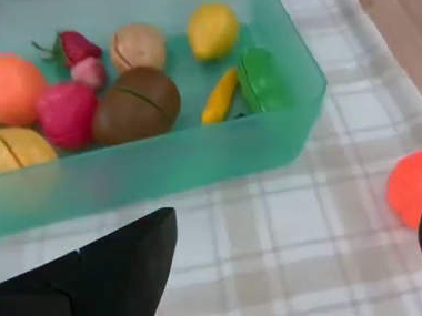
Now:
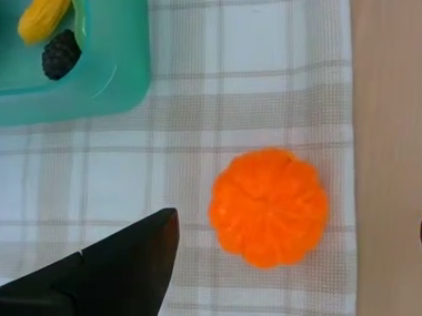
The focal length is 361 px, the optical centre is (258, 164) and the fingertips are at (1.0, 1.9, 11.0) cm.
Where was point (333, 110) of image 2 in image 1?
out of view
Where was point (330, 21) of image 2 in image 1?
[408, 94]
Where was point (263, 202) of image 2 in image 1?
out of view
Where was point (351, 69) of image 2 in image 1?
out of view
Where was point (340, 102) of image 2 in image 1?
out of view
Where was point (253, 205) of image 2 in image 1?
out of view
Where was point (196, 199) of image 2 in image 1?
[364, 210]
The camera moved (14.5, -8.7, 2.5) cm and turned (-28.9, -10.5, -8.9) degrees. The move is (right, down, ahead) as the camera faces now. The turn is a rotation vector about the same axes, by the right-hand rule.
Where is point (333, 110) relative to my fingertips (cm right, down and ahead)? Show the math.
In image 1: out of view, so can't triangulate
Depth by eye ≈ 16.9 cm
Right of the camera = (x - centre x) · depth / focal length = (333 - 258) · 16.9 / 361 = 3.5 cm
Down from the camera = (y - centre y) · depth / focal length = (110 - 164) · 16.9 / 361 = -2.5 cm
Offset = (right, down, depth) - fingertips = (3.5, -2.5, 16.9) - (1.0, 1.9, 11.0) = (2.5, -4.4, 5.9) cm
Between the fingers? no
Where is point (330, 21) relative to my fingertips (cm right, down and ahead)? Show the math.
In image 1: (408, 94)
Lens distortion: small
Corrected for the turn = (408, 94) rotated by (28.9, 10.5, 8.9) degrees = (582, -118)
Parallax in x = 582 - 330 = 252 px
Pixels from centre = 582 - 258 = 324 px
Depth = (focal length · move right - pixels from centre · move ahead) / parallax = (361 · 14.5 - 324 · 2.5) / 252 = (5234.5 - 810) / 252 = 4424.5 / 252 = 17.6 cm
Right of the camera = (x - centre x) · depth / focal length = (330 - 258) · 17.6 / 361 = 3.5 cm
Down from the camera = (y - centre y) · depth / focal length = (21 - 164) · 17.6 / 361 = -7.0 cm
Offset = (right, down, depth) - fingertips = (3.5, -7.0, 17.6) - (1.0, 1.9, 11.0) = (2.5, -8.9, 6.6) cm
Between the fingers? no
